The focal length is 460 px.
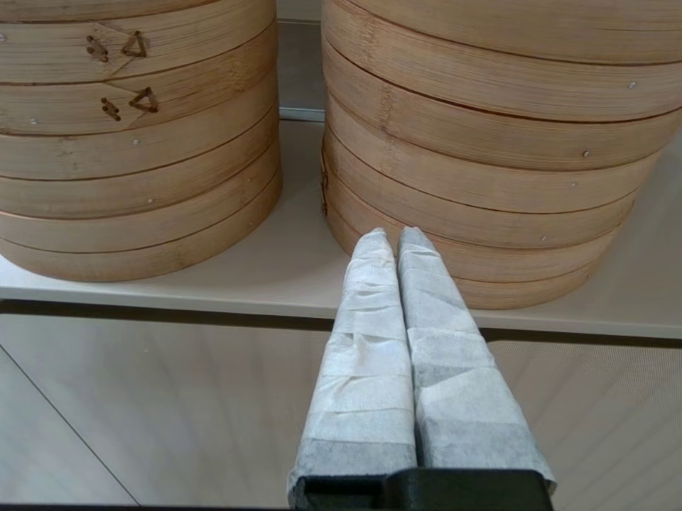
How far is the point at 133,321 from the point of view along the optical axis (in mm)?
355

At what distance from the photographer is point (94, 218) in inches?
12.24

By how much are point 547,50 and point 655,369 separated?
29.9cm

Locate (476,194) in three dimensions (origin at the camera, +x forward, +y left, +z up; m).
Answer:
(0.265, -0.079, 0.036)

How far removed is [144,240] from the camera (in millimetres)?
332

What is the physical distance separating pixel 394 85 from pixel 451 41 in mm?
40

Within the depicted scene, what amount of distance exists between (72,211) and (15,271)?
0.307 ft

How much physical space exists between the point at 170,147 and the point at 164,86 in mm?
41

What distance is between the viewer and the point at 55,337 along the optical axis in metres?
0.376

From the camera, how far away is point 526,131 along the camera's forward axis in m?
0.235

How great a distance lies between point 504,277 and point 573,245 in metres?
0.049

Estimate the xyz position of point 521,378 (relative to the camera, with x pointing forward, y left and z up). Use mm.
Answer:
(384, -154, -105)

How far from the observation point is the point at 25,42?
23.3 cm

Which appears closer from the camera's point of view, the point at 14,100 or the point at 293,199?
the point at 14,100

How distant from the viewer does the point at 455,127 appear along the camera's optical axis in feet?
0.805

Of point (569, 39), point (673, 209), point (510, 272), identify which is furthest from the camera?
point (673, 209)

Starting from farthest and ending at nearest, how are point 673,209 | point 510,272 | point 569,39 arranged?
point 673,209
point 510,272
point 569,39

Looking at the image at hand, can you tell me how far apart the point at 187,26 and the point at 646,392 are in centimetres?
45.8

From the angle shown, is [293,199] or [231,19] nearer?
[231,19]

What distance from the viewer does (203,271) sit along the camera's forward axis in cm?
36.2

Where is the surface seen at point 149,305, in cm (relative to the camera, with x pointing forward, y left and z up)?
(34.5, 14.2, -3.7)

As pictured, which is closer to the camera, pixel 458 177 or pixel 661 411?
pixel 458 177

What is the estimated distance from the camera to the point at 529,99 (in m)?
0.224
